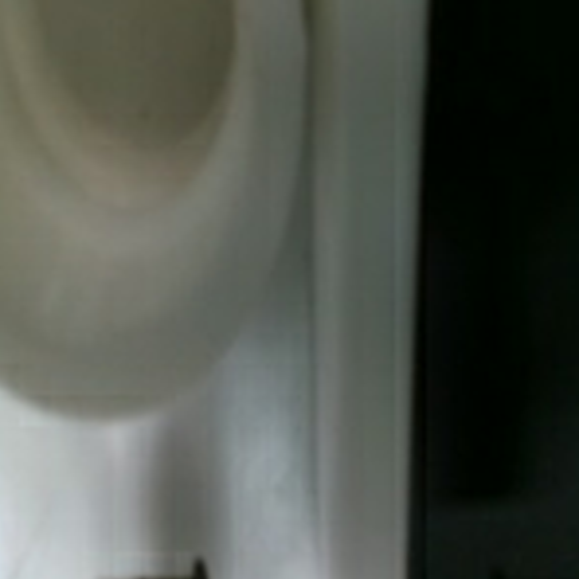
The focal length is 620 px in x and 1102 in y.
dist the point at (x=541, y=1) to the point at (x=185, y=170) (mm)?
49 mm
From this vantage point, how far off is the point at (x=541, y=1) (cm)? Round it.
8 cm
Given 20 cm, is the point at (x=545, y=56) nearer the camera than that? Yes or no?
Yes
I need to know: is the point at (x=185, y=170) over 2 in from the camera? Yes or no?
Yes
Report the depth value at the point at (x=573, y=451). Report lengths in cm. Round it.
10 cm
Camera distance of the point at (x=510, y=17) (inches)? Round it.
3 in
